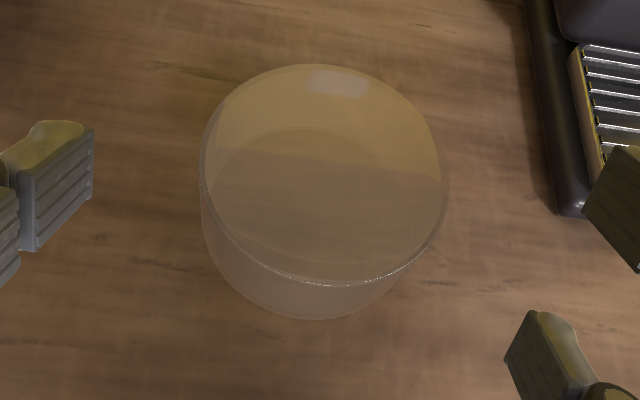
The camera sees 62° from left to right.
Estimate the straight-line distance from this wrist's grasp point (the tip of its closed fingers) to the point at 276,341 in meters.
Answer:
0.10

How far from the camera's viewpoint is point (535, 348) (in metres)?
0.15

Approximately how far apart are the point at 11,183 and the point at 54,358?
129mm

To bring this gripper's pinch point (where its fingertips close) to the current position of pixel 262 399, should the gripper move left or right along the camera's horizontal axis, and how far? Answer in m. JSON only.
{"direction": "left", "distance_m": 0.027}

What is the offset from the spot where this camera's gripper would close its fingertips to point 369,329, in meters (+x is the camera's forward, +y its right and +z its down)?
(0.094, 0.019, 0.055)

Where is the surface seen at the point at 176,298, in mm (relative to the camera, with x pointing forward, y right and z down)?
(233, -62, 43)

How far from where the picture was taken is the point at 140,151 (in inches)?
10.31

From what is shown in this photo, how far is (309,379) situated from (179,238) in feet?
0.28

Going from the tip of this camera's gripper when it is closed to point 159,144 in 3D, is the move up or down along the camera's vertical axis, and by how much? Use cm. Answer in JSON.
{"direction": "up", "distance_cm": 3.1}

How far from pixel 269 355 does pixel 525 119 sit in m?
0.20

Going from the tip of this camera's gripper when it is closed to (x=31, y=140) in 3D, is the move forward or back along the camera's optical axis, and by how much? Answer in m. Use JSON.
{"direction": "back", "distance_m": 0.024}

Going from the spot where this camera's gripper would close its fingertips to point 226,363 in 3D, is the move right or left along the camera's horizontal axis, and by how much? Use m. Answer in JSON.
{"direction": "left", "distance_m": 0.042}

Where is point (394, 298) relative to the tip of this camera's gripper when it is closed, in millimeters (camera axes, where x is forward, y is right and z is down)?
(103, 32, 42)

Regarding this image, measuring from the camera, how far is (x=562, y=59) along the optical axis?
31.5 centimetres

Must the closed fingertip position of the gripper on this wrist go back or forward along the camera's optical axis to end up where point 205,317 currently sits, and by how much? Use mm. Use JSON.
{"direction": "forward", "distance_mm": 85}

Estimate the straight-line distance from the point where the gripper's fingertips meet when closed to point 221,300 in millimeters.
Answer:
108

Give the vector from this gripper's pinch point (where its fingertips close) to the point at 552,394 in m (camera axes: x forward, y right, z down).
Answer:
(-0.009, 0.057, 0.047)

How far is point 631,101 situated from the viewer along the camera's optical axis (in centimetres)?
30.4

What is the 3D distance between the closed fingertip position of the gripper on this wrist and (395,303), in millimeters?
116

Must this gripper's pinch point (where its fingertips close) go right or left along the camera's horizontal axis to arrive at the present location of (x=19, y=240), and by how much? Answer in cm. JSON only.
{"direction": "left", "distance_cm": 6.5}
